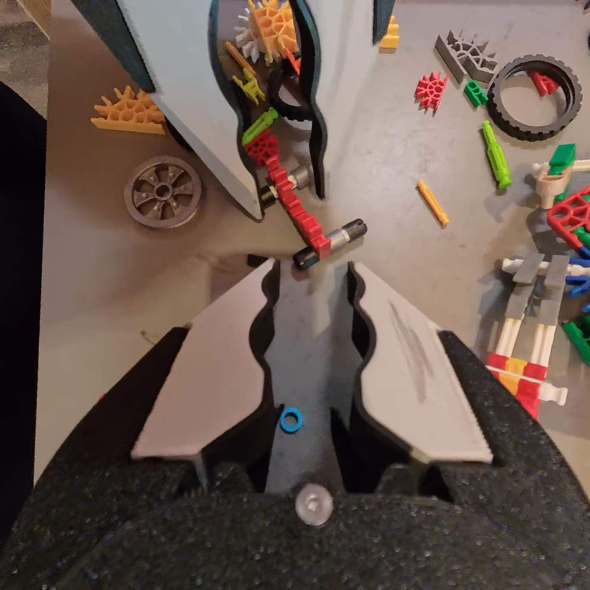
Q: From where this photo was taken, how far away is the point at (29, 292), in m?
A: 0.169
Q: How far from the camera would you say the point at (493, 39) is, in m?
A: 0.178
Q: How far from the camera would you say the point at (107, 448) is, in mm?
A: 65
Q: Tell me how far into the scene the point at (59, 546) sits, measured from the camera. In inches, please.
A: 2.0
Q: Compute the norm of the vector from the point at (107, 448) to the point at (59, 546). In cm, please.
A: 1.6
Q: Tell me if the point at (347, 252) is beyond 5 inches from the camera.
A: yes
